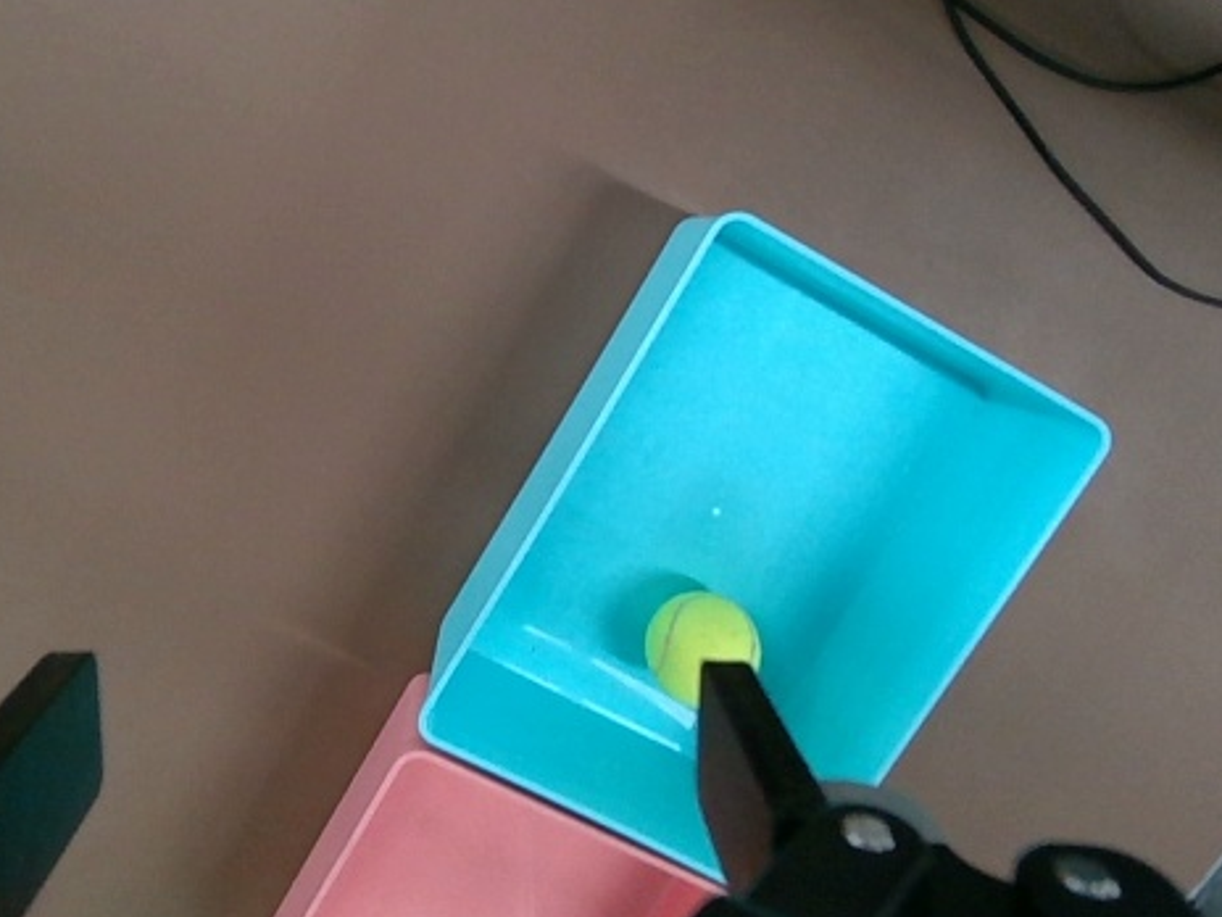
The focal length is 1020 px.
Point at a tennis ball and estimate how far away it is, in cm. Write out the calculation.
Pixel: (699, 625)
Edge pixels: (654, 671), (744, 611)
Span in the image = √((744 - 654)² + (671 - 611)²) = 108 px
True span ≈ 6.3 cm
Depth = focal length × true span / span in the image = 1020 × 6.3 / 108 = 59.5 cm
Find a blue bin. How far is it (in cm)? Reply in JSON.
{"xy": [780, 441], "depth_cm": 61.5}
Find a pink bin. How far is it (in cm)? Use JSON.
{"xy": [430, 849], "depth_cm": 65.8}
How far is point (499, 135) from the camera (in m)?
0.57
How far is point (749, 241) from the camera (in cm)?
53.9
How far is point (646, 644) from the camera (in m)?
0.60
